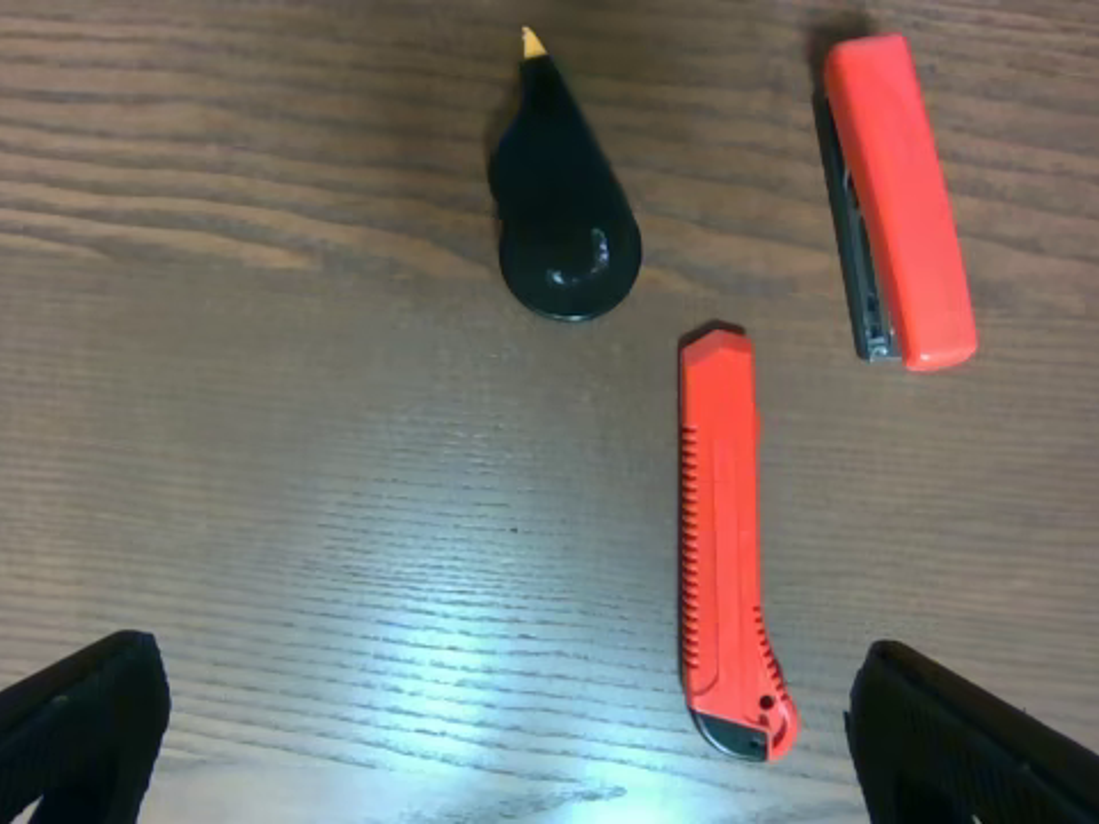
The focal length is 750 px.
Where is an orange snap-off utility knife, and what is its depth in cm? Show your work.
Pixel: (740, 701)
Edges: (696, 343), (749, 758)
Size in pixels = √((749 - 696)² + (758 - 343)²) = 418 px
Real size ≈ 14.4 cm
Depth = focal length × real size / size in pixels = 750 × 14.4 / 418 = 25.8 cm
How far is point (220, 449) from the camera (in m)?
0.267
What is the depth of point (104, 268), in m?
0.263
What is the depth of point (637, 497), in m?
0.265
